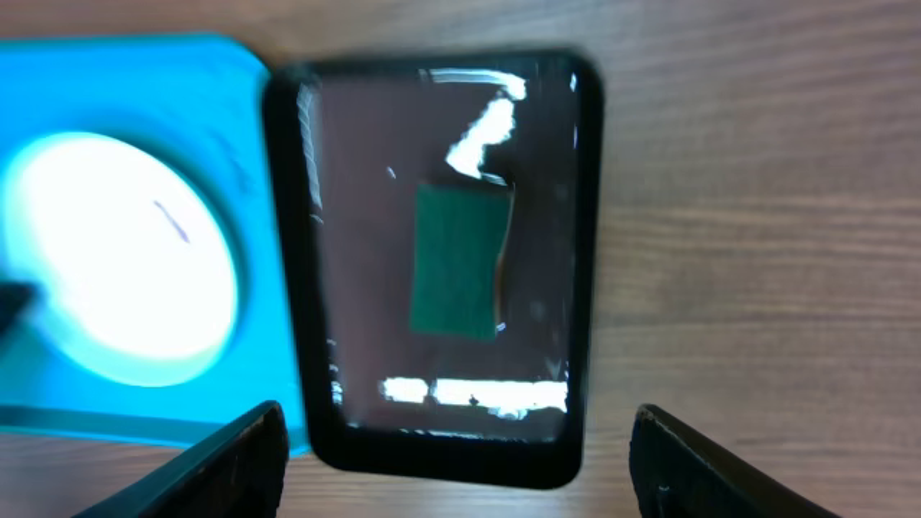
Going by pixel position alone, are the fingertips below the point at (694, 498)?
No
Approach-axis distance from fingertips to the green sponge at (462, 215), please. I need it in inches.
About 7.2 inches
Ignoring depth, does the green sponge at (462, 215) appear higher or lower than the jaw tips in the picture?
Higher
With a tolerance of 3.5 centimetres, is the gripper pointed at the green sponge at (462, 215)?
Yes
